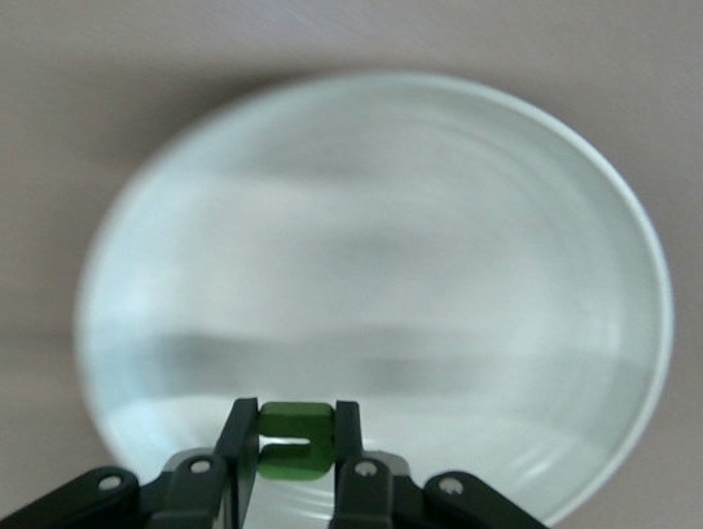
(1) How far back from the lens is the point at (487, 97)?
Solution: 14.1cm
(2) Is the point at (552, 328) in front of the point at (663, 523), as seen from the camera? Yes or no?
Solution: yes
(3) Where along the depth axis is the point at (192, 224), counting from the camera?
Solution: 16.4cm
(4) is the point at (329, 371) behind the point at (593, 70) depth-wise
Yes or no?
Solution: yes
